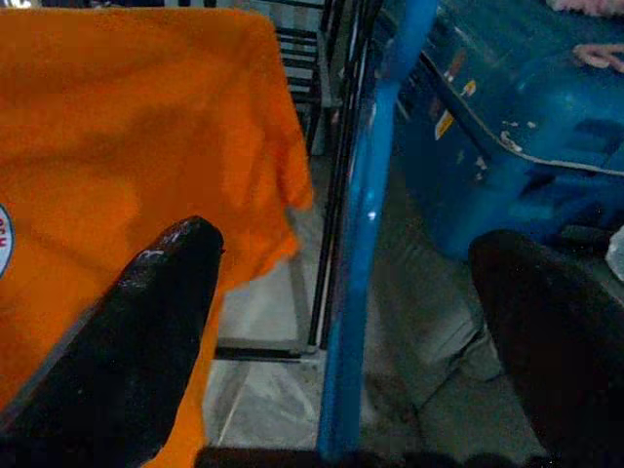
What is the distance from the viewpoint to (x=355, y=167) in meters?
0.109

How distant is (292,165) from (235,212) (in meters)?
0.064

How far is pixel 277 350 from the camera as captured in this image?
86.6cm

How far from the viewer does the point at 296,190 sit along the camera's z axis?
1.135 ft

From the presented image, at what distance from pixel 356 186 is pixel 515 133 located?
387 millimetres

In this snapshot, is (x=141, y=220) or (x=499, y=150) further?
(x=499, y=150)

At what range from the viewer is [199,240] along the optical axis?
9.0 cm

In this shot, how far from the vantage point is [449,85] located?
52.5 cm

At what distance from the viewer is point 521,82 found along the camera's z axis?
1.370ft

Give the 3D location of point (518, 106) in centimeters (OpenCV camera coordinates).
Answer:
(21.4, -13.0, 41.6)

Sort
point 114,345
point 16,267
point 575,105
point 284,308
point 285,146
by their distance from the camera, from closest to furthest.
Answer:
1. point 114,345
2. point 16,267
3. point 285,146
4. point 575,105
5. point 284,308

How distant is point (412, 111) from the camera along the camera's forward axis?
627 millimetres

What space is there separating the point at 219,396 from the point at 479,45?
0.768 m

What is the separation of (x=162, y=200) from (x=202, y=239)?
0.584ft

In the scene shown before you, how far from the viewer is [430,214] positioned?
1.912 feet

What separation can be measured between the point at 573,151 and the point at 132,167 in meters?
0.426

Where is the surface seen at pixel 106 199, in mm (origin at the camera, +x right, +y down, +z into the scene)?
(-120, -17, 224)

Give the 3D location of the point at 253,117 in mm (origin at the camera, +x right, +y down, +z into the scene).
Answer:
(-45, -81, 284)

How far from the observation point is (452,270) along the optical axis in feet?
1.862

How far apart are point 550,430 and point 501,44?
505 mm

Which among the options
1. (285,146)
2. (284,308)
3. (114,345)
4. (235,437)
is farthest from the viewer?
(284,308)

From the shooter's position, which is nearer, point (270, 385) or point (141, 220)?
point (141, 220)

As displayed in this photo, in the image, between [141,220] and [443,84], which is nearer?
[141,220]
